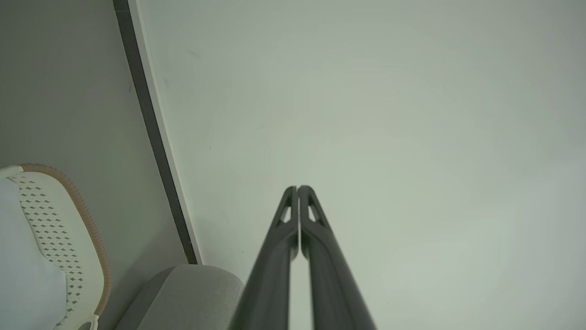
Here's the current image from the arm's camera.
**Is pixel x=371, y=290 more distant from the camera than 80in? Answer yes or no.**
No.

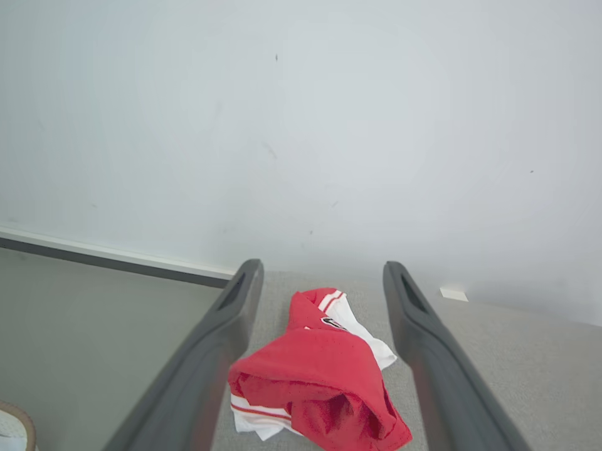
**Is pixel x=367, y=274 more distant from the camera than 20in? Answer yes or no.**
Yes.

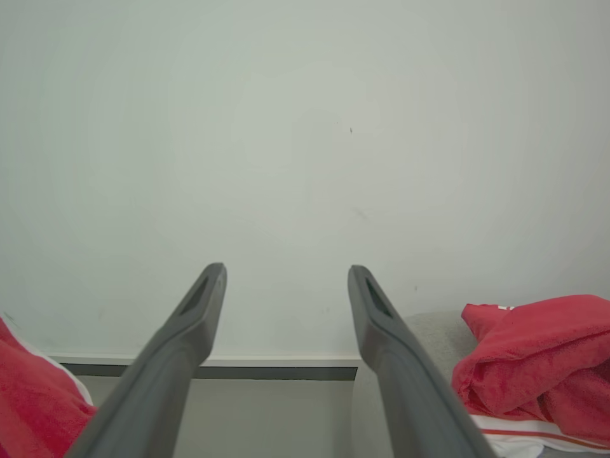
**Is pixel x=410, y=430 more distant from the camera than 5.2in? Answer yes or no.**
No.

